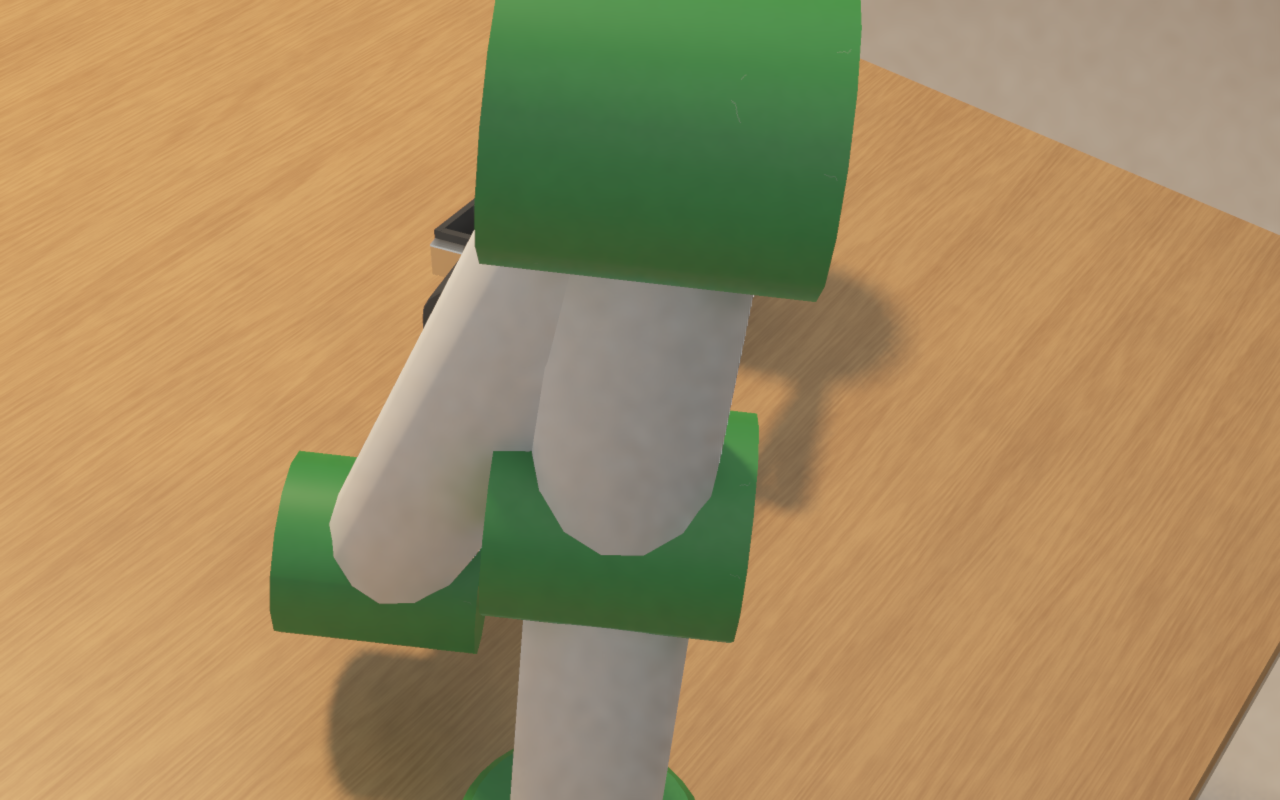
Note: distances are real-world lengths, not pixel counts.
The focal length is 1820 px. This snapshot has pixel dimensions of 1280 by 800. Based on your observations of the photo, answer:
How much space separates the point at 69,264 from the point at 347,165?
0.160 meters

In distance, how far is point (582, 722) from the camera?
55.4cm

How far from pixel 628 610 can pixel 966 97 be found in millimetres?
2180

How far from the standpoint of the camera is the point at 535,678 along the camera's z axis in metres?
0.555

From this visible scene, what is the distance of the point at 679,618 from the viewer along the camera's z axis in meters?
0.509

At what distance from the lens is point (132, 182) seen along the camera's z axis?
947mm

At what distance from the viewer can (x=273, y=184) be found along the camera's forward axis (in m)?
0.957

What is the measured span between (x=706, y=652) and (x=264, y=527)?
195 millimetres

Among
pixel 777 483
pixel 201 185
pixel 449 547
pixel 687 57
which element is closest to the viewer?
pixel 687 57

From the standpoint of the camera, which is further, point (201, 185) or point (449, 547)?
point (201, 185)

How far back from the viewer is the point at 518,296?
0.426 m

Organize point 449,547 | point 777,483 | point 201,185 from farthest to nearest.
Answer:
point 201,185, point 777,483, point 449,547

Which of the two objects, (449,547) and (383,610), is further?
(383,610)

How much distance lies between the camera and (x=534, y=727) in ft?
1.868

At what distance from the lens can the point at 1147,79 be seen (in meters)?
2.664

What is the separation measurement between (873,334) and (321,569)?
365mm

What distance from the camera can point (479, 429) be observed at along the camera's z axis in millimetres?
491

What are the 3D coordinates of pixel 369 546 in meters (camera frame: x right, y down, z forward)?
(-0.089, 0.048, 0.602)

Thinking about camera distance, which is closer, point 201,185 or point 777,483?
point 777,483

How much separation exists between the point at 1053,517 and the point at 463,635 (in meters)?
0.305

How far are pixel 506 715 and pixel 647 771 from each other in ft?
0.465

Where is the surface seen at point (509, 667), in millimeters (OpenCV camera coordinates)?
(-52, 107, 729)

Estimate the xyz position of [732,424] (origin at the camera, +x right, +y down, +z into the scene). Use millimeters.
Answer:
(26, 7, 515)
